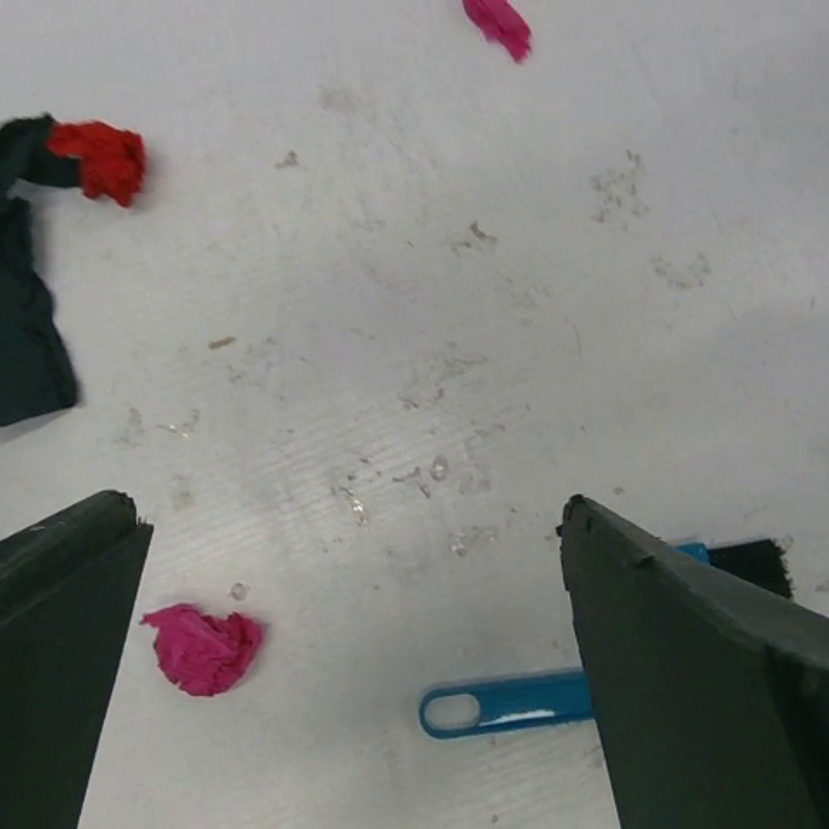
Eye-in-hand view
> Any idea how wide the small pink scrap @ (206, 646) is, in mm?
roughly 41 mm
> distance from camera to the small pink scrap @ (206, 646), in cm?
Somewhere near 29.3 cm.
